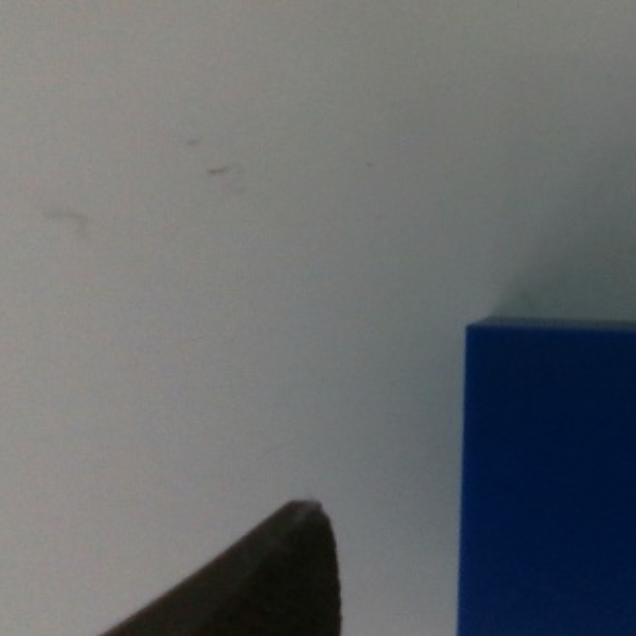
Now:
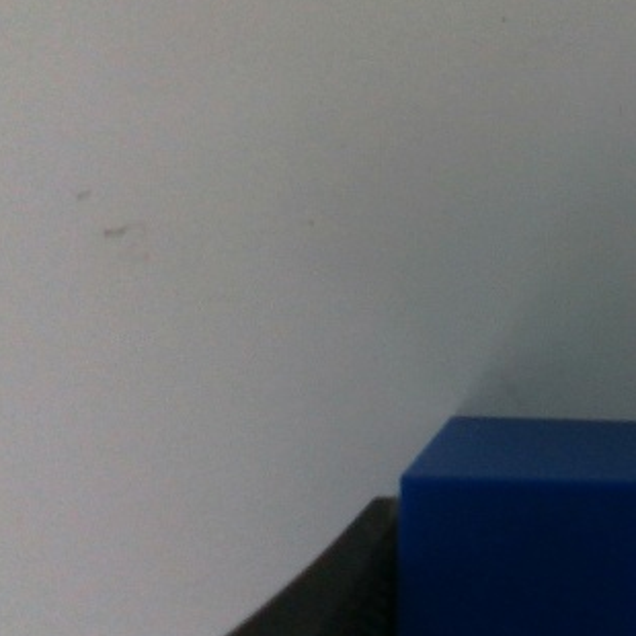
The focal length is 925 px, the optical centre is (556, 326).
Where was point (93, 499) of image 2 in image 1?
[201, 381]
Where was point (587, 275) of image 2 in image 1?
[590, 205]
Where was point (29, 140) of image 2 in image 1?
[150, 98]
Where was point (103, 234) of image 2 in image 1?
[208, 173]
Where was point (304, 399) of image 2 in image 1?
[367, 302]
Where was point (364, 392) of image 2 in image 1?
[413, 297]
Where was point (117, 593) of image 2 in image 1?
[220, 455]
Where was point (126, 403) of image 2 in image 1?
[227, 305]
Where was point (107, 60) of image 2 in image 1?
[211, 35]
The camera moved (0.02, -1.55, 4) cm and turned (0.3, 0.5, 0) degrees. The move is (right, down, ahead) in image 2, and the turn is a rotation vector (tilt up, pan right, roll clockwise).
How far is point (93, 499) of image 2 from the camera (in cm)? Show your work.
Match in image 1: (201, 381)
Lens distortion: small
Without the rotation = (201, 381) rotated by (-0.3, -0.5, 0) degrees = (192, 386)
Shift in y = 386 - 499 = -113 px
Pixels from centre = 386 - 326 = 60 px
Depth = (focal length * move down - pixels from centre * move ahead) / shift = (925 * (-1.55) - 60 * 4) / (-113) = (-1433.75 - 240) / (-113) = -1673.75 / (-113) = 14.8 cm
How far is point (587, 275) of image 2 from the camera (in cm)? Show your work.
Match in image 1: (590, 205)
Lens distortion: small
Without the rotation = (590, 205) rotated by (-0.3, -0.5, 0) degrees = (582, 210)
Shift in y = 210 - 275 = -65 px
Pixels from centre = 210 - 326 = -116 px
Depth = (focal length * move down - pixels from centre * move ahead) / shift = (925 * (-1.55) - (-116) * 4) / (-65) = (-1433.75 - (-464)) / (-65) = -969.75 / (-65) = 14.9 cm
